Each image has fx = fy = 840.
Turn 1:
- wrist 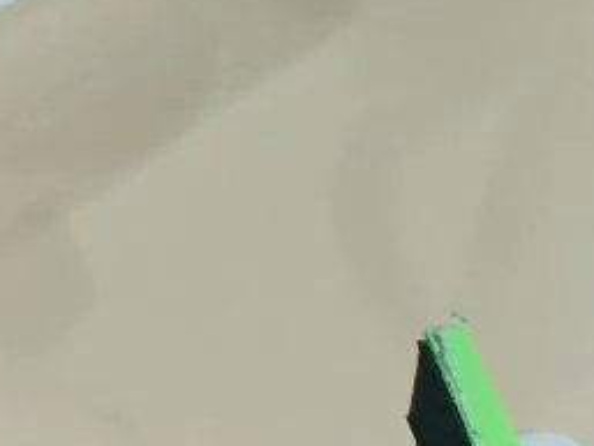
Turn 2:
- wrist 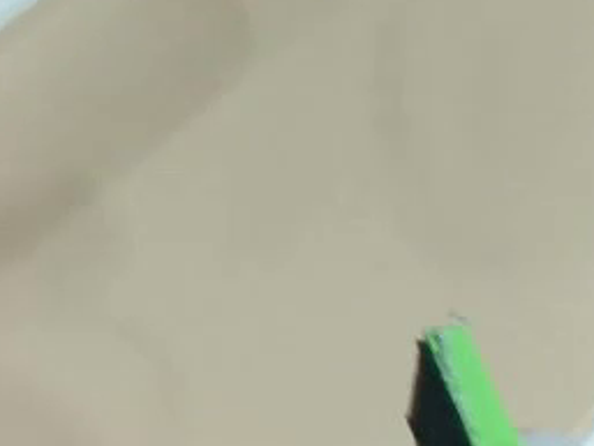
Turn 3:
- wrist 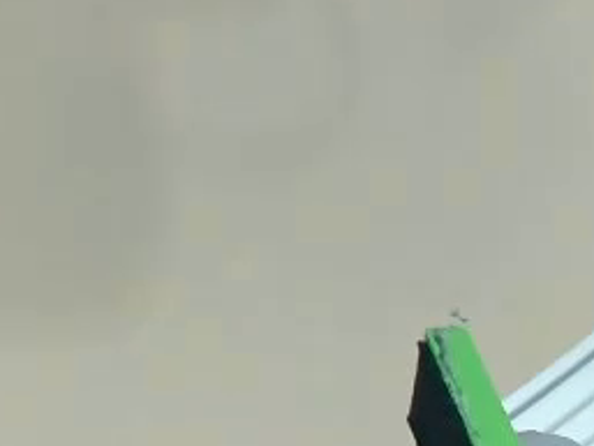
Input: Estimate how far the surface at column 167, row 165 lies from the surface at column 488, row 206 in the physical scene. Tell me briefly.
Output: 14.4 centimeters
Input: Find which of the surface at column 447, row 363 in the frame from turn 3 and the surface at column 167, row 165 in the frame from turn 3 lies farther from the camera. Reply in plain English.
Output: The surface at column 167, row 165 in the frame from turn 3, by depth.
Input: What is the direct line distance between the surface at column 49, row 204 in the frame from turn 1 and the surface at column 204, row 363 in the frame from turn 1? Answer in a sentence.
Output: They're about 10.5 centimeters apart.
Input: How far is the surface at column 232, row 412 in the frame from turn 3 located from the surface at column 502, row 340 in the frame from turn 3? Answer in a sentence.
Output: It comes to 12.9 centimeters.
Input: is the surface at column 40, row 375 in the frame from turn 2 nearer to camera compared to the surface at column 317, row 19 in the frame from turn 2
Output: Yes
